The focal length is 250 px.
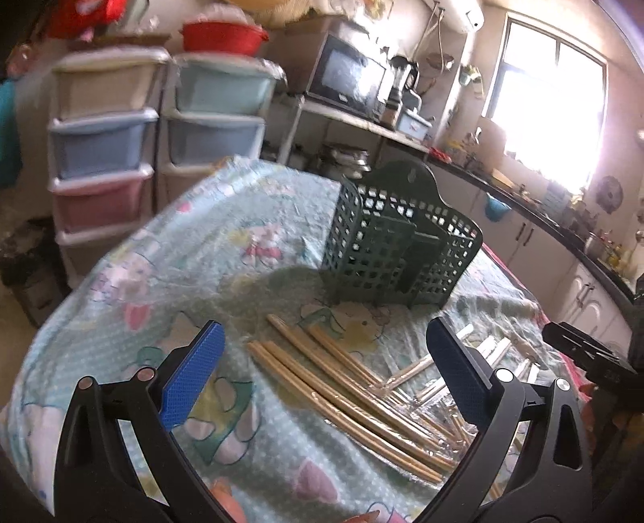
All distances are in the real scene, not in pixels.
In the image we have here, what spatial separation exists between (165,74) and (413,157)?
62.54 inches

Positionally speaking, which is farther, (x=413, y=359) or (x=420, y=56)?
(x=420, y=56)

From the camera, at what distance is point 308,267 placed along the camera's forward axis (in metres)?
0.30

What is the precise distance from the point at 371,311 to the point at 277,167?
1.679 ft

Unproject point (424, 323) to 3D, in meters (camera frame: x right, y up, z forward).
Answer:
(0.124, -0.081, 0.273)

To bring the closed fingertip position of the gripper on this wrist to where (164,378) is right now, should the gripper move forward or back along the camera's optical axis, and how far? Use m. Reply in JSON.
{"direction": "back", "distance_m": 0.068}

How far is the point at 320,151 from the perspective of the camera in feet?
3.61

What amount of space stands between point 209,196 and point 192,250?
0.14m

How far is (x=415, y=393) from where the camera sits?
0.605 ft

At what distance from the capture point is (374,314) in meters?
0.27

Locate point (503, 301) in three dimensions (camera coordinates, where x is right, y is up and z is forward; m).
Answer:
(0.322, -0.080, 0.347)

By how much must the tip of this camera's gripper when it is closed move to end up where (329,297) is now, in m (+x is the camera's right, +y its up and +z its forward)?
(0.010, -0.009, 0.134)

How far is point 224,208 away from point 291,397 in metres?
0.31

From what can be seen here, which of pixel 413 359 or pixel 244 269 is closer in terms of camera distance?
pixel 413 359

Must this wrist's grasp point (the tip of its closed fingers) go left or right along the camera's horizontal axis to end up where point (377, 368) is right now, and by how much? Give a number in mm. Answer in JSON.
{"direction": "right", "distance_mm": 51}

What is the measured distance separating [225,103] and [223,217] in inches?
17.88

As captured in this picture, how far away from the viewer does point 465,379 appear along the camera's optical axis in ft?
0.22

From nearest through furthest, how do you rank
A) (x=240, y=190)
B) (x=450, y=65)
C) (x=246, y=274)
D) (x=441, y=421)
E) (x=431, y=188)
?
(x=441, y=421), (x=246, y=274), (x=431, y=188), (x=240, y=190), (x=450, y=65)

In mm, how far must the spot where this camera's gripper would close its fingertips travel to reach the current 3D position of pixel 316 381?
75

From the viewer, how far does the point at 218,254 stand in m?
0.28

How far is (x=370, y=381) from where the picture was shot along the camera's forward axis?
0.611 ft

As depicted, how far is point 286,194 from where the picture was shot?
1.637 ft

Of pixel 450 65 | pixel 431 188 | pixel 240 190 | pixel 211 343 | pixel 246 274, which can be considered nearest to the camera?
pixel 211 343

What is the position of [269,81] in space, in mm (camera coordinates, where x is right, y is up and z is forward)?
(-158, 538, 616)

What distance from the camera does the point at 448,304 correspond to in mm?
315

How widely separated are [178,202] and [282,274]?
22.0cm

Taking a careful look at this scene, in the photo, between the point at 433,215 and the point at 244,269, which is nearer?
the point at 244,269
